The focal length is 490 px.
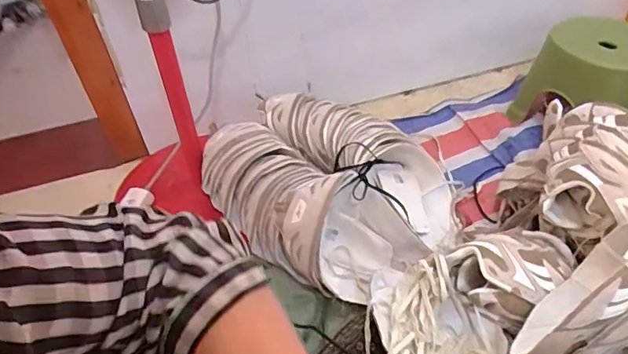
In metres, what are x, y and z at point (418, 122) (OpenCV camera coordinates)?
(0.306, -0.161, 1.433)

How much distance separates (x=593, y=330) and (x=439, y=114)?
935 mm

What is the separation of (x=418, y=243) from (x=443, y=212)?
0.500 feet

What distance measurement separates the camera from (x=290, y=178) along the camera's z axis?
0.993m

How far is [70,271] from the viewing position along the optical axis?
0.246 metres

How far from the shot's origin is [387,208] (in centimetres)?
90.8

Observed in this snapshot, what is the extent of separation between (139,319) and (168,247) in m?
0.043

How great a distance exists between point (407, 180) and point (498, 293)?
36.6 cm

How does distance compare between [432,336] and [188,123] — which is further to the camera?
[188,123]

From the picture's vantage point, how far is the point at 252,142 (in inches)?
41.97

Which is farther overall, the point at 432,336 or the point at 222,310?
the point at 432,336

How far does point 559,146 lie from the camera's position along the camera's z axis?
806 mm

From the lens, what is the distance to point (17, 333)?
219mm

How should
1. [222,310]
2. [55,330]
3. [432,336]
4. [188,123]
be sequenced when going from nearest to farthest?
[55,330], [222,310], [432,336], [188,123]

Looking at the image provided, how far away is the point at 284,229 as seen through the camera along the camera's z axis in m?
0.912

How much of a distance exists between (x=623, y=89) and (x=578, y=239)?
2.062 feet

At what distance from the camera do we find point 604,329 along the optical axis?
558mm

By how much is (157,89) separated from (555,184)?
37.00 inches

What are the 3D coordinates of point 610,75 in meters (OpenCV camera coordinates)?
(0.712, -0.243, 1.160)

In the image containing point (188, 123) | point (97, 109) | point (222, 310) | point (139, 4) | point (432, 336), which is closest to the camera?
point (222, 310)

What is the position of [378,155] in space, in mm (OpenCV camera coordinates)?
(131, -44, 984)

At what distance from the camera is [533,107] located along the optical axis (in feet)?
4.167

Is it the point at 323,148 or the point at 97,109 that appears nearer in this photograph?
the point at 323,148
